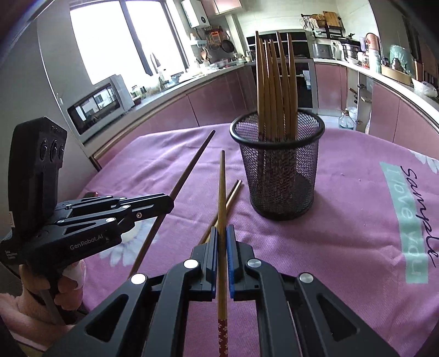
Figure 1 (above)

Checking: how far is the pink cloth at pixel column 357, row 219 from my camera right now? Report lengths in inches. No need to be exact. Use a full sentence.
The depth of the pink cloth at pixel column 357, row 219 is 5in.
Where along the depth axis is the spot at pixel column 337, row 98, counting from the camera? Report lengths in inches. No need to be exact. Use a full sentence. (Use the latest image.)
The distance from the camera to the spot at pixel column 337, row 98 is 58in.
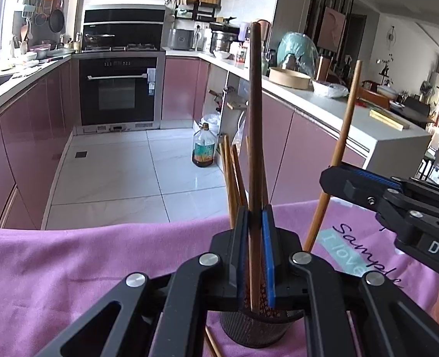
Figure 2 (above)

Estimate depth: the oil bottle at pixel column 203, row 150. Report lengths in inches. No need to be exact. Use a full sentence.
Looking through the camera, the oil bottle at pixel column 203, row 150 is about 69in away.
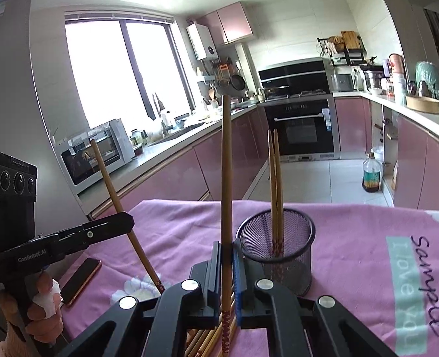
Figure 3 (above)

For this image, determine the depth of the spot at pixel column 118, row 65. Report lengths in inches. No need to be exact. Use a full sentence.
The distance between the lens and the spot at pixel column 118, row 65 is 54in.
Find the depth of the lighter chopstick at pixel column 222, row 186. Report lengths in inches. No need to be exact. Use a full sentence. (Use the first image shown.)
In camera coordinates, the lighter chopstick at pixel column 222, row 186 has a depth of 6in.
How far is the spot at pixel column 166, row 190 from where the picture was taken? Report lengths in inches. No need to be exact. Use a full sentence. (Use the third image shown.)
Measured from the camera, the spot at pixel column 166, row 190 is 37in away.
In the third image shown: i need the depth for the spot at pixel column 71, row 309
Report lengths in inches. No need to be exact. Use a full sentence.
The distance between the camera and the spot at pixel column 71, row 309 comes out to 10in.
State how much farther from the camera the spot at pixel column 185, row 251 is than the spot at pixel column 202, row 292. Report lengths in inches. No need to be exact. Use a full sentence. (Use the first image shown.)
Along the optical axis, the spot at pixel column 185, row 251 is offset behind the spot at pixel column 202, row 292 by 4in.
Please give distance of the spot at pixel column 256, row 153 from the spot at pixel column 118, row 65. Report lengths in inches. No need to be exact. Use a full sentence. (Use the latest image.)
The vector from the spot at pixel column 256, row 153 to the spot at pixel column 118, row 65 has a length of 64in.
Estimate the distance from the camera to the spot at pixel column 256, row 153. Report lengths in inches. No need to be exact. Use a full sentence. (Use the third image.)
The camera sees the spot at pixel column 256, row 153 at a depth of 81in.
